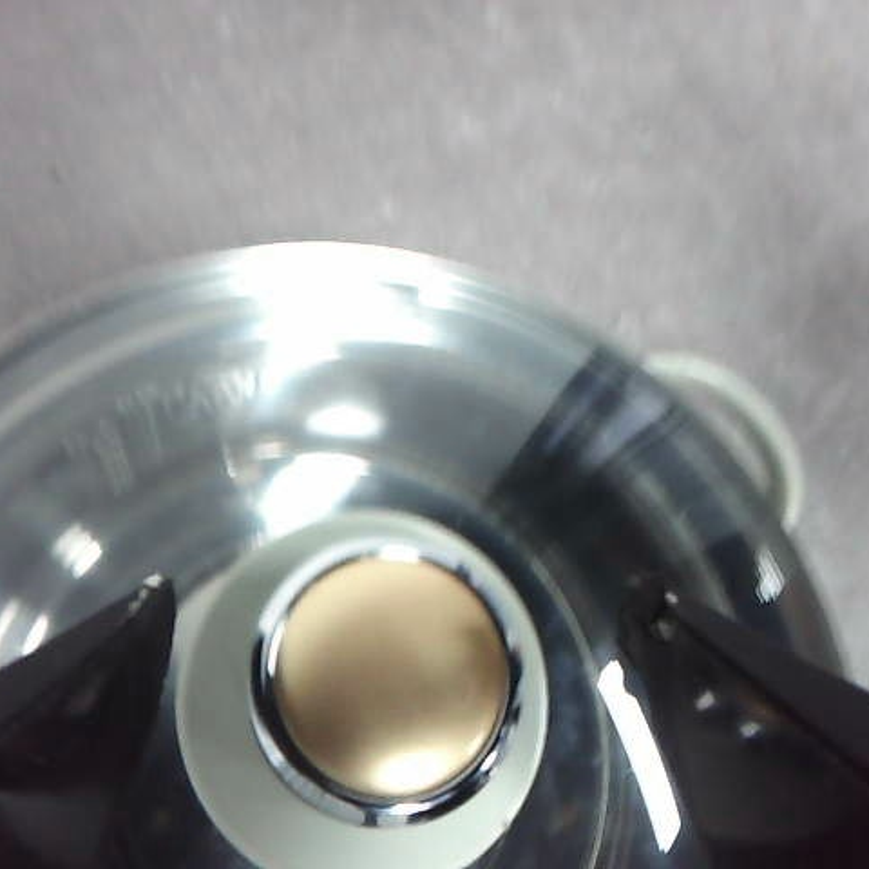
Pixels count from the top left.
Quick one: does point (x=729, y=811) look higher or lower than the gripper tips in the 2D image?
lower
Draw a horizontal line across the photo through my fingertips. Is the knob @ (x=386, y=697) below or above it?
below
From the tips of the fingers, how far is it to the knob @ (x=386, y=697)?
roughly 0.6 inches
